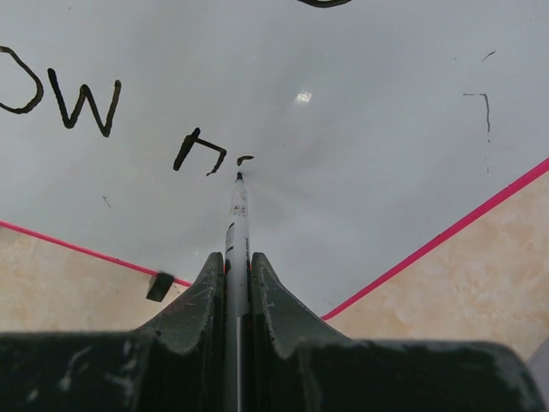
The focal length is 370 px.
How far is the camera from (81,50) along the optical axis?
0.485ft

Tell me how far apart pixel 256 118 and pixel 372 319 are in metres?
0.267

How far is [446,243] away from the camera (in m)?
0.368

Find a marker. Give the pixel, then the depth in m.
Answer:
(237, 233), 0.145 m

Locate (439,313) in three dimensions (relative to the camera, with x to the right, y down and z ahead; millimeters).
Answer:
(164, 108, 377)

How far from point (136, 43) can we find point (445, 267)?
0.341 metres

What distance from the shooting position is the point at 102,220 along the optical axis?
0.235 m

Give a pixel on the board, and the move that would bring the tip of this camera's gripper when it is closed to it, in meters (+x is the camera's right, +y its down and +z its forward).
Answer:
(368, 130), offset (0.053, -0.054, 0.013)

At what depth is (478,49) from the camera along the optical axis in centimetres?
13.4

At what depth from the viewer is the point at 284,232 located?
22.3cm

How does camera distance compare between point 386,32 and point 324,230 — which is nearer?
point 386,32

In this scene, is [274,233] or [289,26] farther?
[274,233]

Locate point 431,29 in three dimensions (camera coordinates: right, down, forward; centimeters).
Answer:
(5.4, -6.1, 13.0)

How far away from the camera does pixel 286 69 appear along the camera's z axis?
144 mm

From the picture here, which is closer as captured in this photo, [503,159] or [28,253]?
[503,159]

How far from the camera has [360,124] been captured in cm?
15.9

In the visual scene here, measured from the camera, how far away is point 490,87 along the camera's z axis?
144mm

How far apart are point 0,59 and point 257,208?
140 mm

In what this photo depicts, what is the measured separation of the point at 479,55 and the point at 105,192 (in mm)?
196
